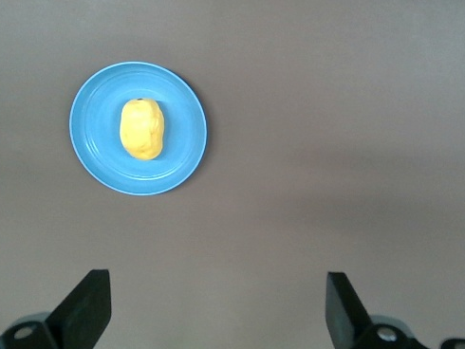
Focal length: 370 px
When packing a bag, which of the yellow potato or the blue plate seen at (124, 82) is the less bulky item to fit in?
The yellow potato.
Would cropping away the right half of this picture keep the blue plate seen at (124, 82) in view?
Yes.
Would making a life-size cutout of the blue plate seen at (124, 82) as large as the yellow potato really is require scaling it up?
No.
